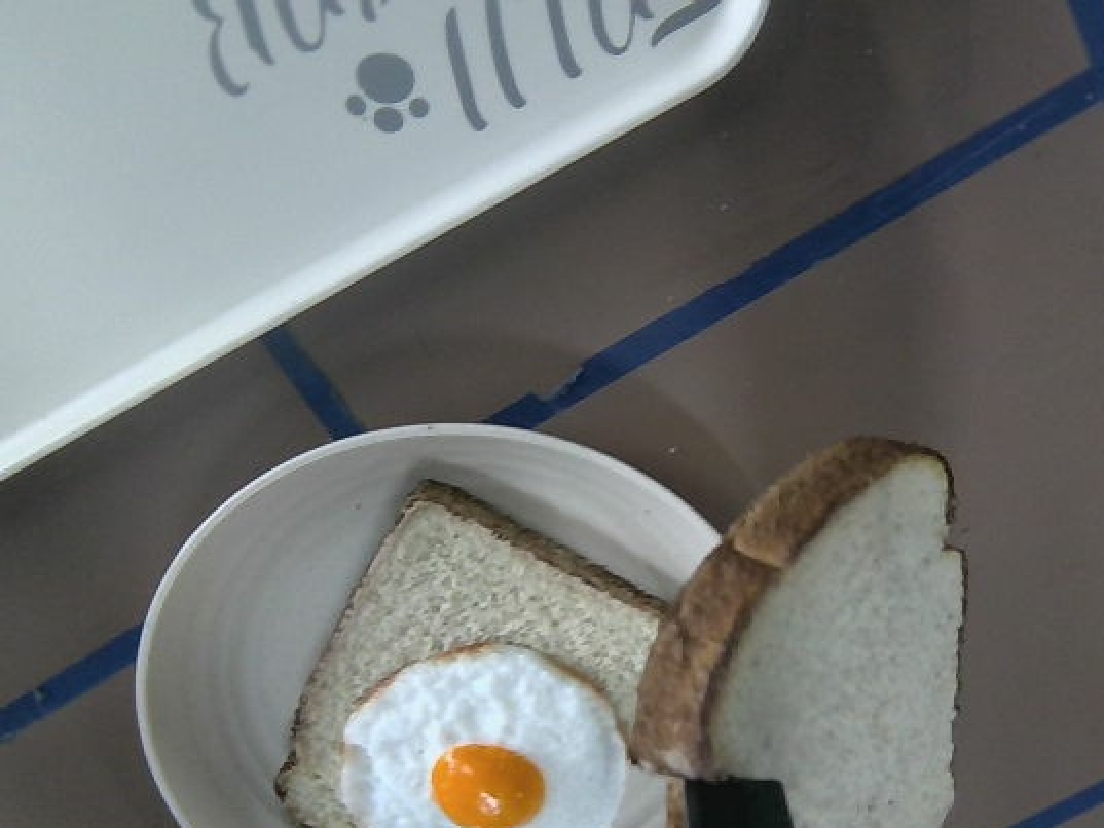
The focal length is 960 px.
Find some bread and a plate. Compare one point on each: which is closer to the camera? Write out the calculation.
Bread: pixel (802, 668), depth ≈ 15.8 cm
Plate: pixel (249, 600), depth ≈ 28.8 cm
Comparison: 15.8 < 28.8
Closer: bread
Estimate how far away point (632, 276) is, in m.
0.277
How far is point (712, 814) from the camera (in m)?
0.143
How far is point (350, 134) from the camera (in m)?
0.256
